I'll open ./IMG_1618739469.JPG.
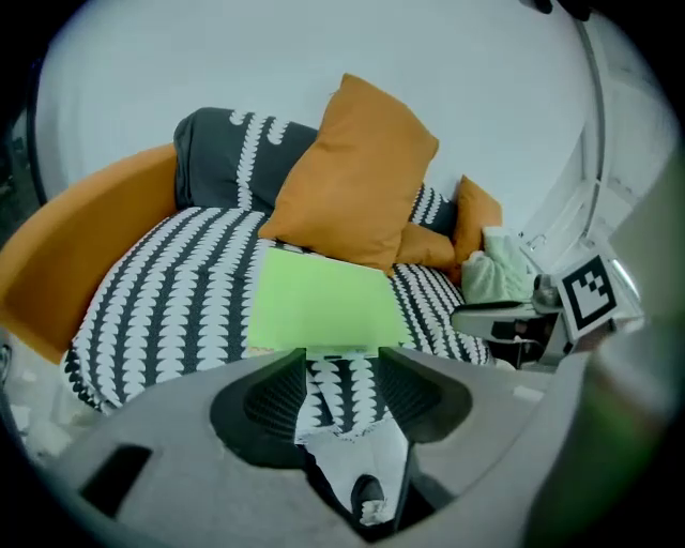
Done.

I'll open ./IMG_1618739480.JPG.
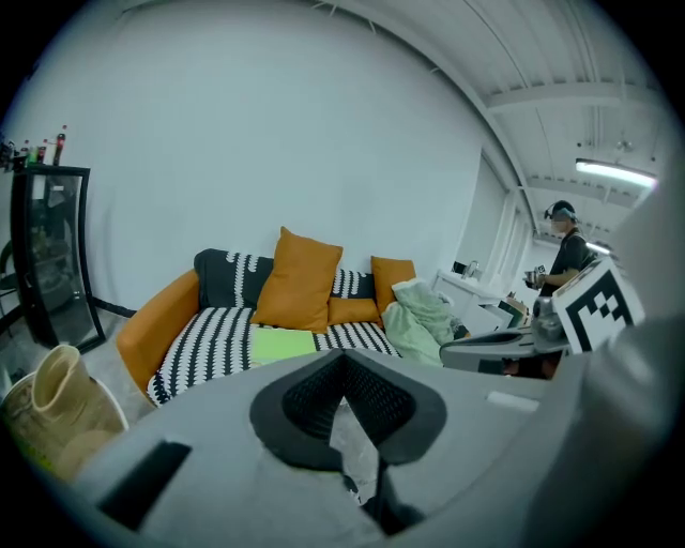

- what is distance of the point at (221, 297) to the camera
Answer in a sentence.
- Looking through the camera, the point at (221, 297) is about 0.762 m away.
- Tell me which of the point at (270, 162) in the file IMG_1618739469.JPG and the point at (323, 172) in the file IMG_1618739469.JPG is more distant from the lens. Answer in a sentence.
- Of the point at (270, 162) in the file IMG_1618739469.JPG and the point at (323, 172) in the file IMG_1618739469.JPG, the more distant from the viewpoint is the point at (270, 162) in the file IMG_1618739469.JPG.
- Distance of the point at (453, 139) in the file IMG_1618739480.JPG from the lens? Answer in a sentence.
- The scene depth at the point at (453, 139) in the file IMG_1618739480.JPG is 1.099 m.
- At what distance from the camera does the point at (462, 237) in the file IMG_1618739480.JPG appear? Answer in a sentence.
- The point at (462, 237) in the file IMG_1618739480.JPG lies at roughly 1.540 m from the camera.
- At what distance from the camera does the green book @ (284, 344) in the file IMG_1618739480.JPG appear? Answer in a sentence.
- The range from the camera to the green book @ (284, 344) in the file IMG_1618739480.JPG is 0.600 m.
